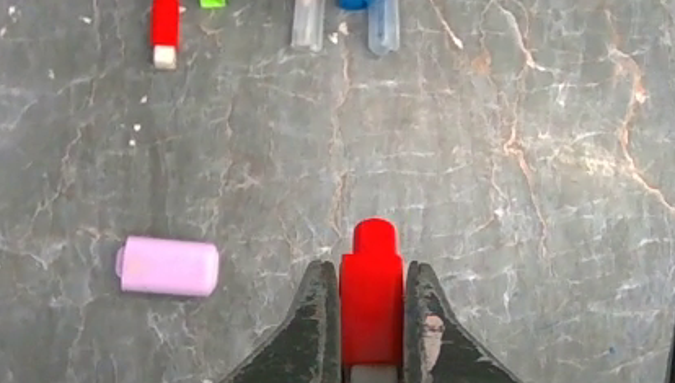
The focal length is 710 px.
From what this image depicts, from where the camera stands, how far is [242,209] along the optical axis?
0.337 metres

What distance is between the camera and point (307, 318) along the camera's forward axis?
0.110m

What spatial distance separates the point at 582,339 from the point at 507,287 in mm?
49

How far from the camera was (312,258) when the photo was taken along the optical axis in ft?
1.112

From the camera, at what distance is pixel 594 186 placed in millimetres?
364

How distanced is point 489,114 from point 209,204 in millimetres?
148

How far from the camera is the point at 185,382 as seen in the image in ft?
1.065

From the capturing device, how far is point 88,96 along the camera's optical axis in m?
0.332

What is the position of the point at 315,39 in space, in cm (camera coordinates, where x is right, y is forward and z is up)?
(-1.0, 34.5, 7.4)

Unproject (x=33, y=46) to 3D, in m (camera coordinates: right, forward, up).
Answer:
(-0.138, 0.331, 0.066)

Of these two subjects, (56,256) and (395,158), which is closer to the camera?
(56,256)

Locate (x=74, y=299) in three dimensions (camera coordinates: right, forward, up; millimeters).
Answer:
(-117, 322, -48)

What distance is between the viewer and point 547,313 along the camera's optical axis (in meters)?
0.353

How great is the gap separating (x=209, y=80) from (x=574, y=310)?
216 mm

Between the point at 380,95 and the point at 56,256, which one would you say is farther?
the point at 380,95

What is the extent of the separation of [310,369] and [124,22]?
284 mm

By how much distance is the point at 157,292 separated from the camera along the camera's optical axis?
1.032ft

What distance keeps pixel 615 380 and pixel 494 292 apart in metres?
0.080

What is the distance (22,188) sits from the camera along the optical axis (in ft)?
1.062

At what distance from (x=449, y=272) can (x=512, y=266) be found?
1.34 inches

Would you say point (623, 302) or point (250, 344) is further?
point (623, 302)
